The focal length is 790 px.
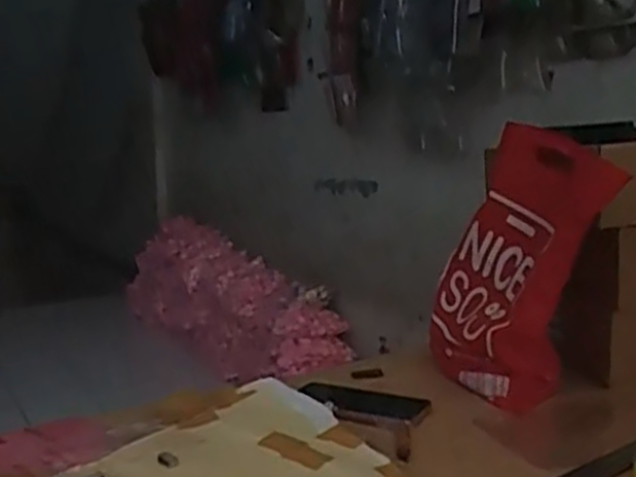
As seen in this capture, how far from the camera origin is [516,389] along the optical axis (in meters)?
0.937

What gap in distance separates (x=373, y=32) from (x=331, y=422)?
1808 mm

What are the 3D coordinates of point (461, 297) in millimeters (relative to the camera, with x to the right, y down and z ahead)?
(187, 77, 1026)

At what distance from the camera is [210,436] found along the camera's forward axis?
80.6 cm

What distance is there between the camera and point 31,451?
31.31 inches

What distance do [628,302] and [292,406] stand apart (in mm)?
431

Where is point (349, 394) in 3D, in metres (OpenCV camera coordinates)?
(0.039, 0.188, 0.951)

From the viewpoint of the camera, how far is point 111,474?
2.413ft

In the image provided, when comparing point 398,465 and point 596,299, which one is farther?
point 596,299

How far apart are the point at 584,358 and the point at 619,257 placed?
0.142 metres

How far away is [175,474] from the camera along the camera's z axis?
2.411 feet

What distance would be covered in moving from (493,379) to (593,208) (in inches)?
9.36

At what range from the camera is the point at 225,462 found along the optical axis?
29.67 inches

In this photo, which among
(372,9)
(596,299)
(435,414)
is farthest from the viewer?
(372,9)

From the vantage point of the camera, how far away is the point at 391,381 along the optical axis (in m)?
1.012

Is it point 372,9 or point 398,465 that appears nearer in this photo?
point 398,465

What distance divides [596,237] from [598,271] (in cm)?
4.8

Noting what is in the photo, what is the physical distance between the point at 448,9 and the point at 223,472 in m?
1.647

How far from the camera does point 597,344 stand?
38.52 inches

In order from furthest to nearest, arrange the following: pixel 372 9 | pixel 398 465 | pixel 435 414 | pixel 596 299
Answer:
pixel 372 9
pixel 596 299
pixel 435 414
pixel 398 465

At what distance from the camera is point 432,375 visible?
1.003 meters

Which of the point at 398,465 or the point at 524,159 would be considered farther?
the point at 524,159

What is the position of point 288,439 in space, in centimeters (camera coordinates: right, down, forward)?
(-3.0, 20.4, 79.9)
